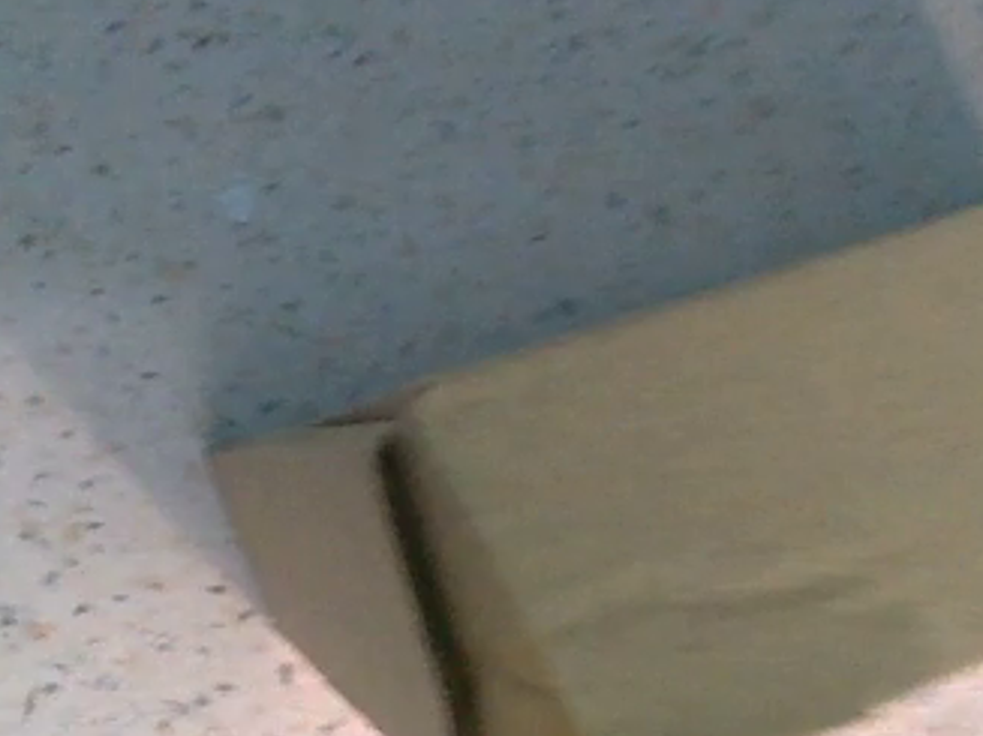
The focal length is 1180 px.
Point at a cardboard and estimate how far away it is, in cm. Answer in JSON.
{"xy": [620, 557], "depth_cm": 9.7}
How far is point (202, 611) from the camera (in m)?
0.231
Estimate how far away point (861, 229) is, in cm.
27.8
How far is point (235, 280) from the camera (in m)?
0.232
